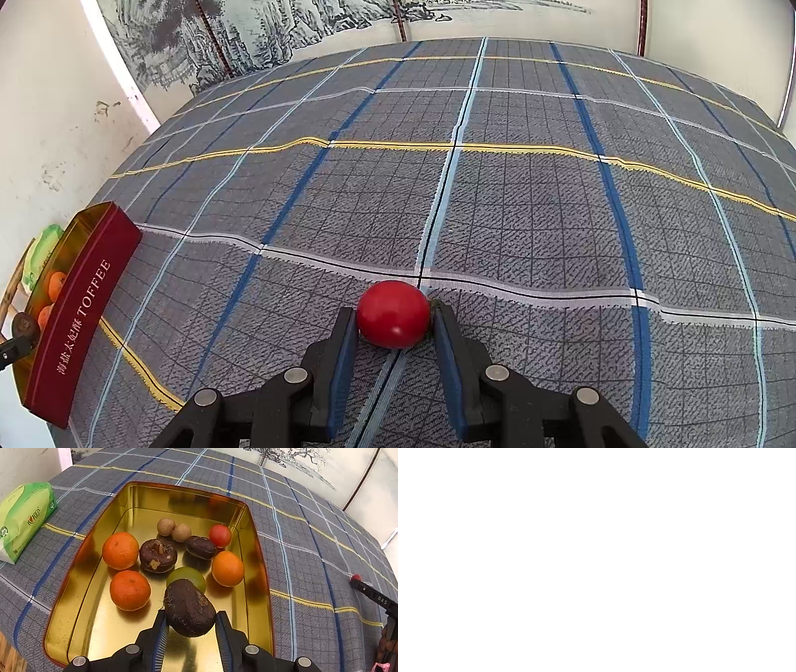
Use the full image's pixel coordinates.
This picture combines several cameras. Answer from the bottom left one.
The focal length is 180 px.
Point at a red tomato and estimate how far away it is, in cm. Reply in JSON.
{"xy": [220, 536], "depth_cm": 22.1}
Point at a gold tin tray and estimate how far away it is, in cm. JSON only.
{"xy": [90, 624], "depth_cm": 14.8}
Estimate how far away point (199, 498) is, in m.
0.24
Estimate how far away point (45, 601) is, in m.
0.15
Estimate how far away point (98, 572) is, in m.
0.18
